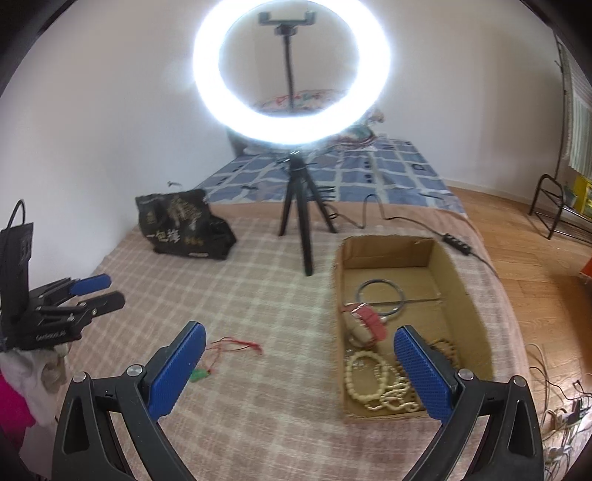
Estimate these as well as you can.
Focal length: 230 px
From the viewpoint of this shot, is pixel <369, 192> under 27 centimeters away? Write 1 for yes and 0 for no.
0
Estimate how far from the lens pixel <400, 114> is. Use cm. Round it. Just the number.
120
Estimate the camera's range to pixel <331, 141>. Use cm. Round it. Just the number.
102
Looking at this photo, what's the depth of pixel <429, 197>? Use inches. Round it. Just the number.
24
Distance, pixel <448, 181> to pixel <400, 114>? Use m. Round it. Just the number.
0.62
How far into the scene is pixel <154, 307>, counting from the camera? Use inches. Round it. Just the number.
14
